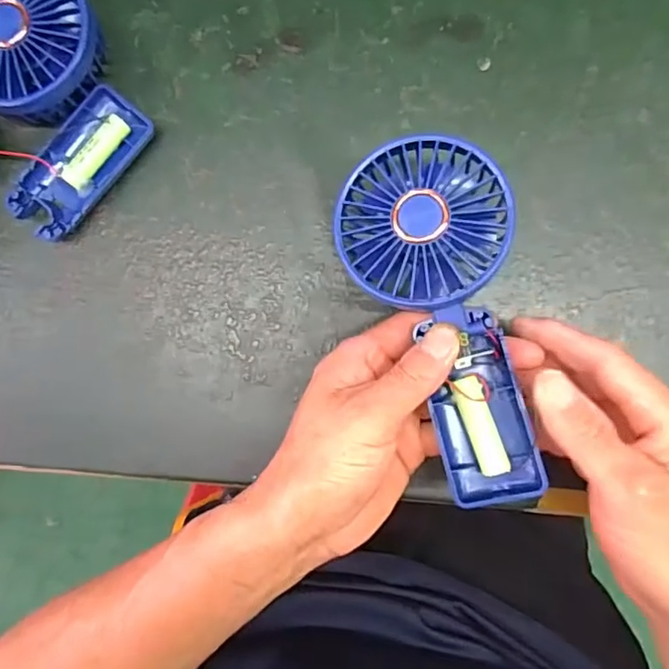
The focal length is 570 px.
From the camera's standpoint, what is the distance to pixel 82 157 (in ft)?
1.07

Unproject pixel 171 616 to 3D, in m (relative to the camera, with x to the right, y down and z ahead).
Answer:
(-0.081, 0.138, 0.281)

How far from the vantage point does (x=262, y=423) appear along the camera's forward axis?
33.0 centimetres

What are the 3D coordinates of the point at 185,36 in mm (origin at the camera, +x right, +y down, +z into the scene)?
(-93, -186, 339)

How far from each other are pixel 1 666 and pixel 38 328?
0.589ft

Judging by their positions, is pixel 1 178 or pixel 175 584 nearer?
pixel 175 584

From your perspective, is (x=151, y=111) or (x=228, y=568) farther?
(x=151, y=111)

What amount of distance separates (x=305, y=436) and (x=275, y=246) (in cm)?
12.5

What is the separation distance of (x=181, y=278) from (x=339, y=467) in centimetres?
15.3

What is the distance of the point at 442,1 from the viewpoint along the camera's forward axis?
0.34 metres

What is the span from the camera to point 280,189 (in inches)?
13.28

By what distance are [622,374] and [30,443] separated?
12.75 inches

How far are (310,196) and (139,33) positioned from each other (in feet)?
0.49

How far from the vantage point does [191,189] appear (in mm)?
337

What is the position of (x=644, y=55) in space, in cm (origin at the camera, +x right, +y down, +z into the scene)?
(18.3, -16.5, 33.7)

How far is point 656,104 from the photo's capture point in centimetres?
33.7

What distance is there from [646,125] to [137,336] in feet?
1.07

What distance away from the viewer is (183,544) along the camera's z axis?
286 mm

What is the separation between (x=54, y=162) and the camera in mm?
328

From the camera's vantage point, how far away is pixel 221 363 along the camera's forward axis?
334mm
